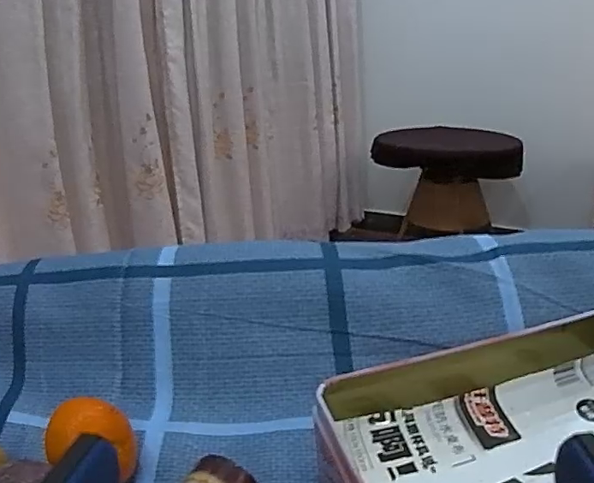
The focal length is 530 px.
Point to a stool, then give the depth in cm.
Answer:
(447, 180), 201.8 cm

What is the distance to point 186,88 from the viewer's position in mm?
1464

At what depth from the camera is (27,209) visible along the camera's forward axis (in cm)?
112.0

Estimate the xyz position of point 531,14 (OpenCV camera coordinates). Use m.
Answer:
(1.042, -1.058, 2.062)

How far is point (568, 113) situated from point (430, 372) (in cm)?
232.8

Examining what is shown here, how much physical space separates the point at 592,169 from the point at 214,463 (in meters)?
2.453

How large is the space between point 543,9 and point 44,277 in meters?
2.380

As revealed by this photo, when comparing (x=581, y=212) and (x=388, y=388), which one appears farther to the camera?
(x=581, y=212)

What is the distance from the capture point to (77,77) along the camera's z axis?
46.05 inches

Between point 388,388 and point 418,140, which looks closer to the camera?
point 388,388

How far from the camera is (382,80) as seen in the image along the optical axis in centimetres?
252.3

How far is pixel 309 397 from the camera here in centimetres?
28.0

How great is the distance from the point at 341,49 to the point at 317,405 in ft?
7.508

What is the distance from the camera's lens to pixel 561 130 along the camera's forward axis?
2.177 m

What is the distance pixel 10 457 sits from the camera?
0.781ft

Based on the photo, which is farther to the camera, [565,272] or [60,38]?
[60,38]

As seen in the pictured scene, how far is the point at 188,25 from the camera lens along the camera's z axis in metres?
1.446

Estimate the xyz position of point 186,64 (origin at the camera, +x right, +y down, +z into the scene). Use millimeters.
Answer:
(-331, -525, 1471)
